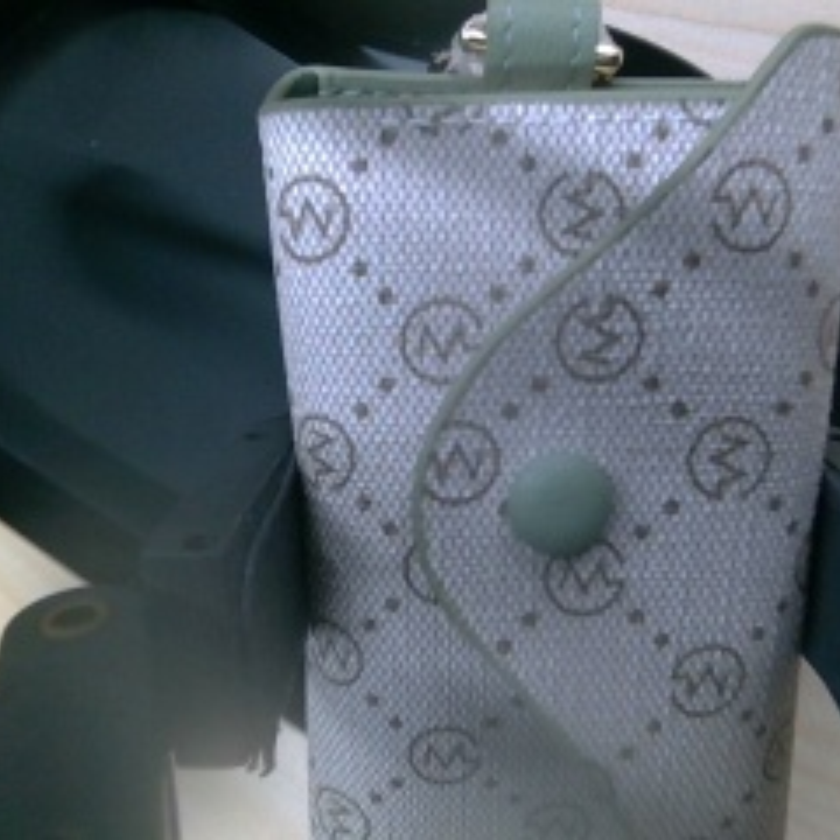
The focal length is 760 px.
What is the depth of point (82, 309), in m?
0.23
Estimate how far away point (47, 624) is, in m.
0.07
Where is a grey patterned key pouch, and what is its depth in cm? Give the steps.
Position in the image: (558, 239)
Edges: (295, 420), (824, 420)
Span in pixels = 824 − 295 = 529 px
Actual span ≈ 5.4 cm
Depth = focal length × actual span ÷ span in pixels = 760 × 5.4 ÷ 529 = 7.8 cm
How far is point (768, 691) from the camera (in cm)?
8.2
